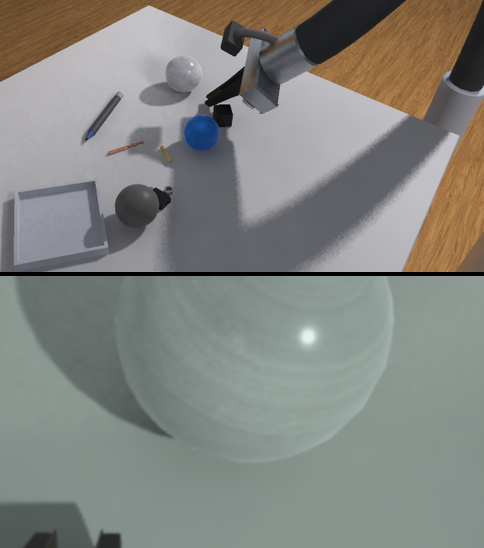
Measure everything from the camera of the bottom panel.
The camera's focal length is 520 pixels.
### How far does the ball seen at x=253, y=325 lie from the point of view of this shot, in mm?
98mm.

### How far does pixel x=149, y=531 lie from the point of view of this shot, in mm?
133mm.

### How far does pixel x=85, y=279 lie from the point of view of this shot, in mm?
164mm.

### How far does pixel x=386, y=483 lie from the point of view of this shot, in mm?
164mm.

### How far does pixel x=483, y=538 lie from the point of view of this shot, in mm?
166mm.

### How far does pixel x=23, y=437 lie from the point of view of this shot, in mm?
134mm.

